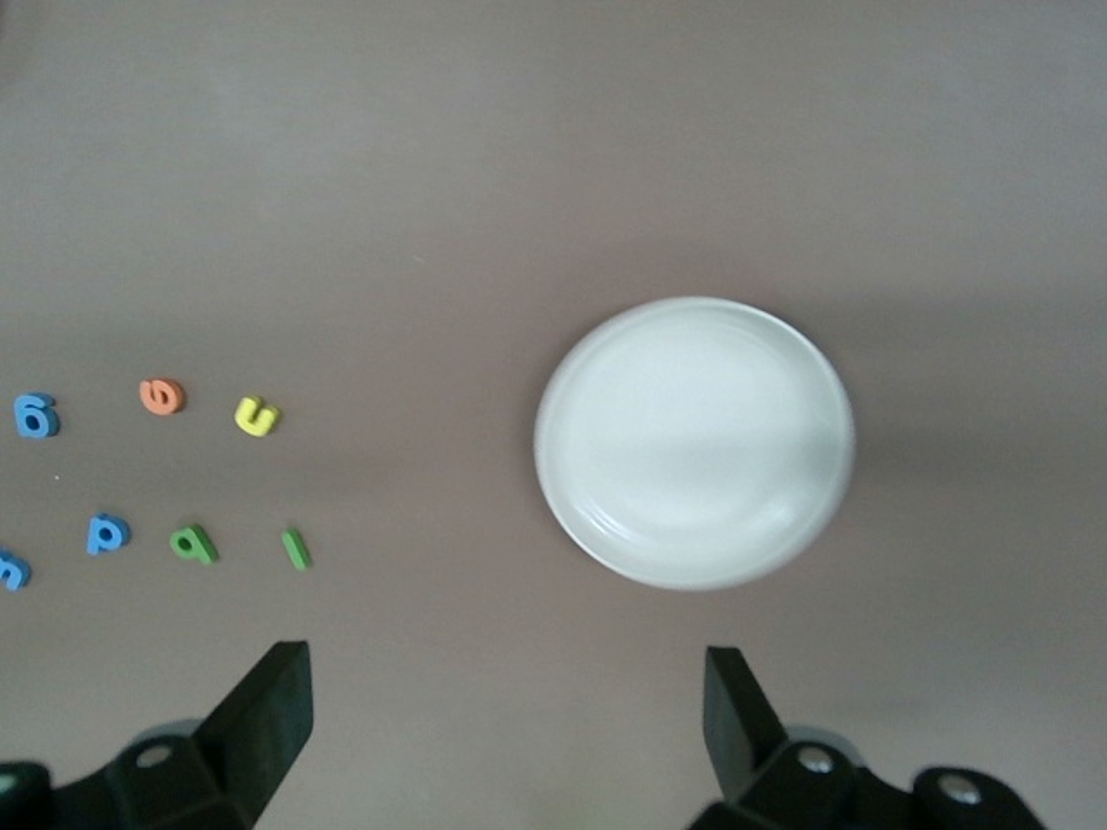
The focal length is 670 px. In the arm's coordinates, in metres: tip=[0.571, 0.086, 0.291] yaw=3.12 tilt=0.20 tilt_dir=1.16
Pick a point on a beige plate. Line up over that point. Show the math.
Beige plate: pixel (692, 441)
Going straight down, the gripper lands at: (569, 385)
Offset right in the picture ≈ 0.081 m
Offset up in the picture ≈ -0.041 m
Picture right, in the arm's axes = (cos(yaw), sin(yaw)) = (cos(3.12), sin(3.12)) = (-1.000, 0.022)
Picture up, in the arm's axes = (-sin(yaw), cos(yaw)) = (-0.022, -1.000)
Move = offset right × picture right + offset up × picture up = 0.081 × (-1.000, 0.022) + (-0.041) × (-0.022, -1.000) = (-0.080, 0.043) m
New position = tip + move = (0.571, 0.086) + (-0.080, 0.043) = (0.491, 0.129) m
Length of the move = √((-0.080)² + 0.043²) = 0.091 m
Lined up to begin with (within 0.02 m)? 0.091 ≥ 0.02, so no
